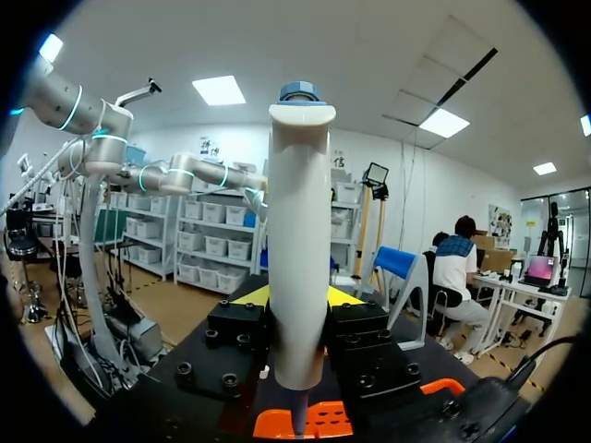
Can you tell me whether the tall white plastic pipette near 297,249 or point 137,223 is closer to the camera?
tall white plastic pipette near 297,249
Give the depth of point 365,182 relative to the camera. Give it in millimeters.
2060
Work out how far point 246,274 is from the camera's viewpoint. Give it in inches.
94.5
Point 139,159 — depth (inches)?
101.8
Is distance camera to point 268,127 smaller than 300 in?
Yep
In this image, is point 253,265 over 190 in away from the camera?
Nope
